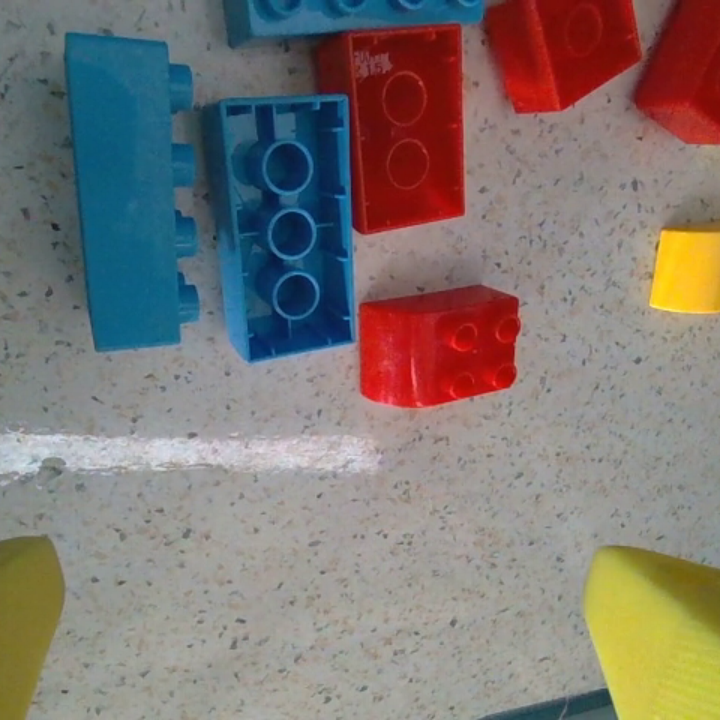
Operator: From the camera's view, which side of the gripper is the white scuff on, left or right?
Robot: left
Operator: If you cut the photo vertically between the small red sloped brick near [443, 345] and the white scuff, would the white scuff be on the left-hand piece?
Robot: yes
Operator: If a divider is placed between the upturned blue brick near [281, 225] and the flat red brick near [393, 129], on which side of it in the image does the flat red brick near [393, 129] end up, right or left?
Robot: right
